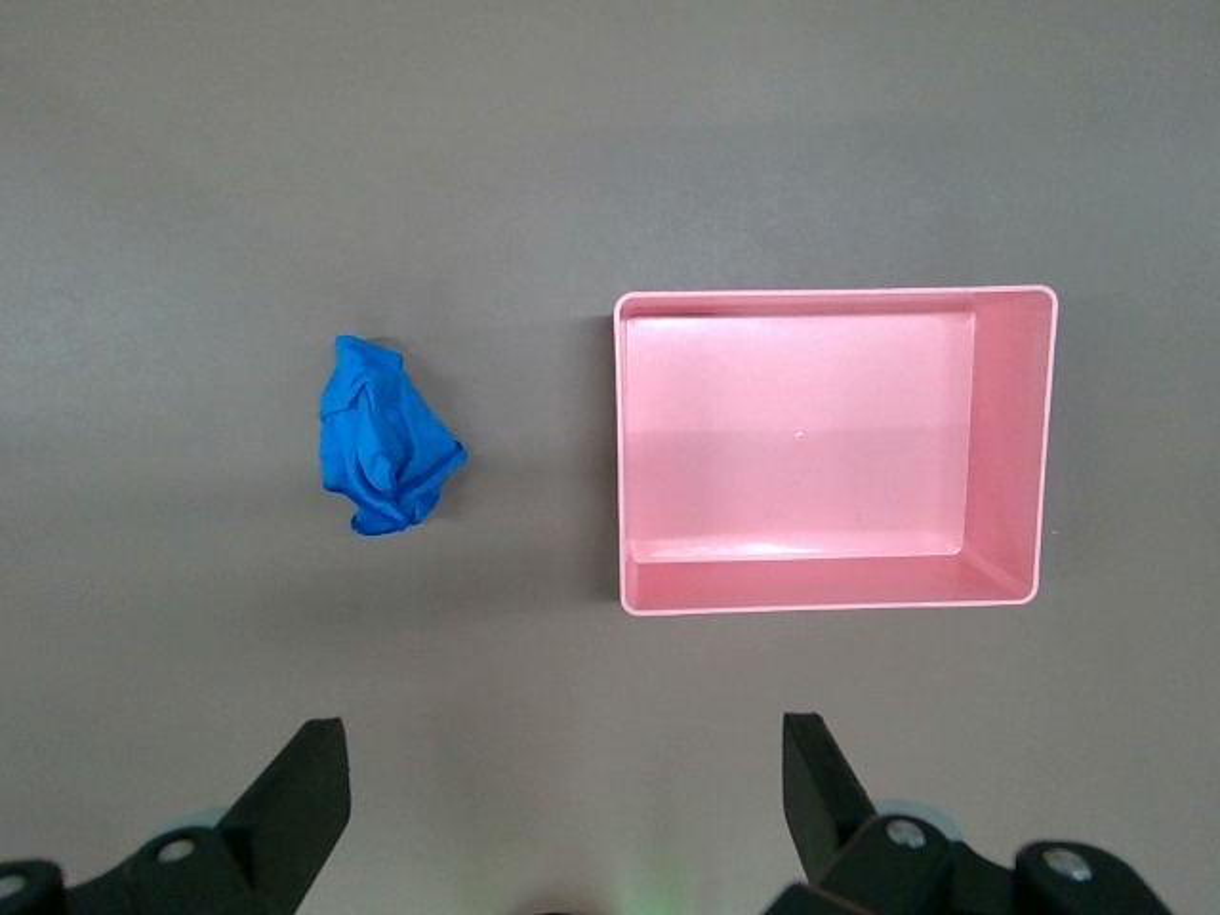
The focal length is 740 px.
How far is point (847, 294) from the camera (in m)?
0.522
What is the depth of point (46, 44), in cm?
57.6
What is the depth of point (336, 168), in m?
0.593
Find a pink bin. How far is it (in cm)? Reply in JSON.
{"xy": [832, 448], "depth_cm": 63.2}
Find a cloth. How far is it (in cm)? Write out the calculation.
Pixel: (387, 452)
Endpoints: (331, 376), (426, 515)
Size in the image = sqrt((426 - 331)^2 + (515 - 376)^2) = 168 px
True size ≈ 13.3 cm
Depth = focal length * true size / size in the image = 740 * 13.3 / 168 = 58.6 cm
